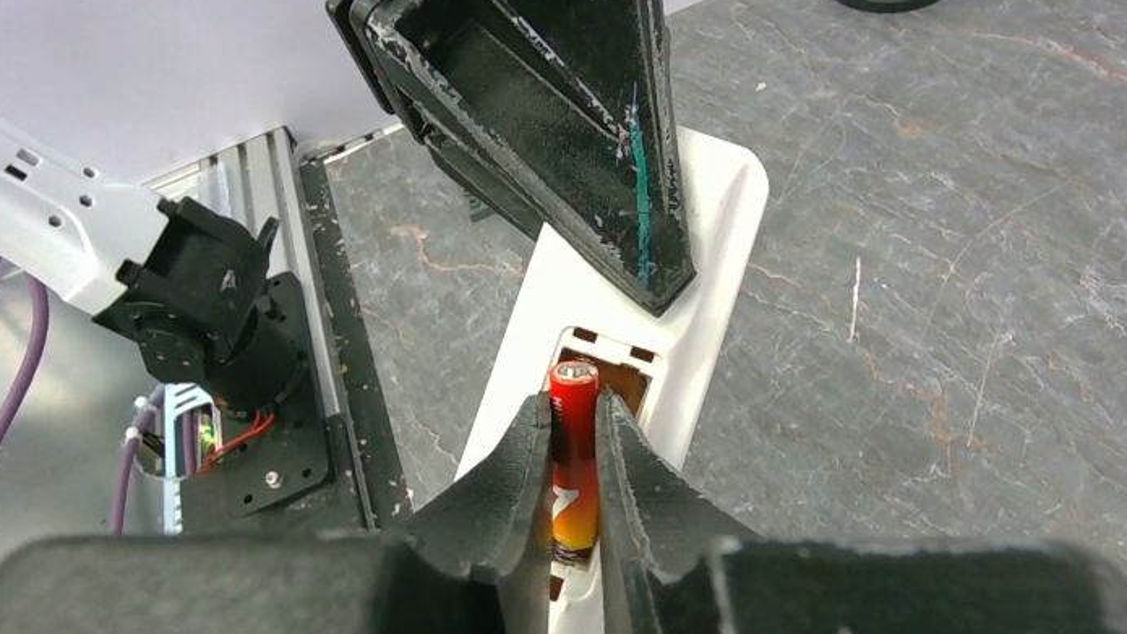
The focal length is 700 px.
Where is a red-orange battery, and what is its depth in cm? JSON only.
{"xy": [573, 380], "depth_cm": 14.0}
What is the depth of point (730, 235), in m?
0.162
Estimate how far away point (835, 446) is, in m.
0.400
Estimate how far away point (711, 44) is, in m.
0.636
